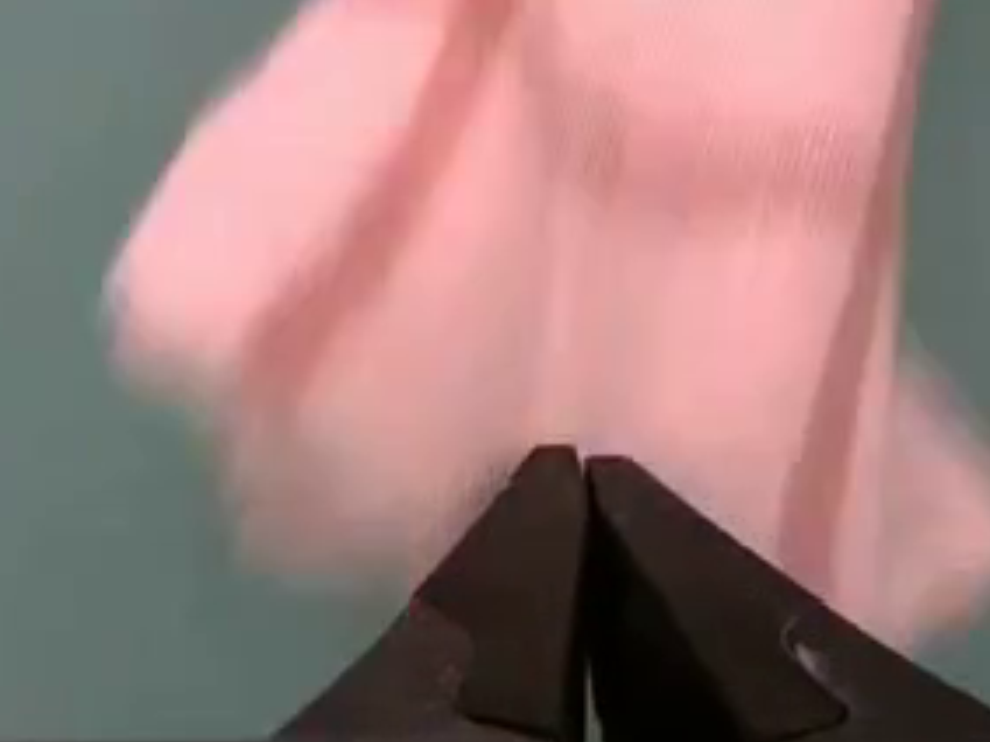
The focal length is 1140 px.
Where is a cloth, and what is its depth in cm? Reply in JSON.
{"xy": [515, 232], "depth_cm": 13.4}
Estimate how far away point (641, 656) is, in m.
0.081
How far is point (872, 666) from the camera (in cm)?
6.6
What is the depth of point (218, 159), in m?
0.139
